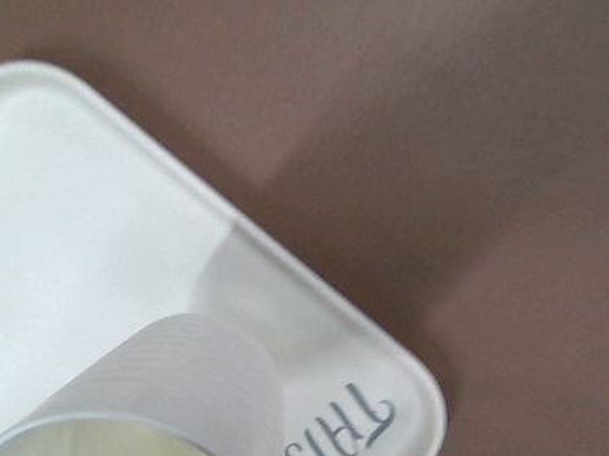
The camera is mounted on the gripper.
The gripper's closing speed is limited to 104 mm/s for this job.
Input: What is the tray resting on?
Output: The tray is resting on a plain brown surface.
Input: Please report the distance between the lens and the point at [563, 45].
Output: 22.4 cm
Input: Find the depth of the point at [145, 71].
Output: 23.7 cm
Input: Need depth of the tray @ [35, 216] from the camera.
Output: 24.3 cm
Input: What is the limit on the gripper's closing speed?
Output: 104 mm/s
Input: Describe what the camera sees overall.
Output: A white tray with rounded corners and a raised rim lies on a brown surface, with some dark lettering near one corner. A pale, rounded object, possibly a cup, is at the bottom left and is cut off by the edge of the photo. Soft shadows fall across the tray and the surface.
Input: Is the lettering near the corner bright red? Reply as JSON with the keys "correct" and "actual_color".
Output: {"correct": false, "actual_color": "grey"}
